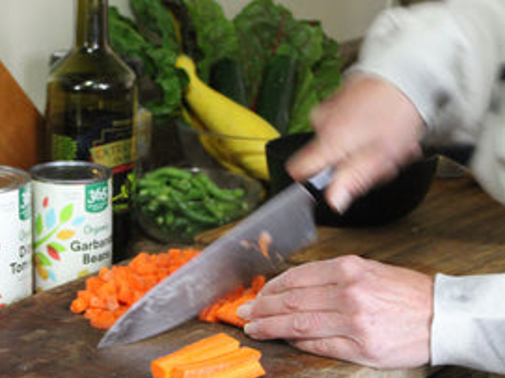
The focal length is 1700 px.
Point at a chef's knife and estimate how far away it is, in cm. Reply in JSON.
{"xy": [226, 263], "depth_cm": 128.5}
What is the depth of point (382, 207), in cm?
153.0
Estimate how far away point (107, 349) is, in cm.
124.6
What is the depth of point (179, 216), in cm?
150.1
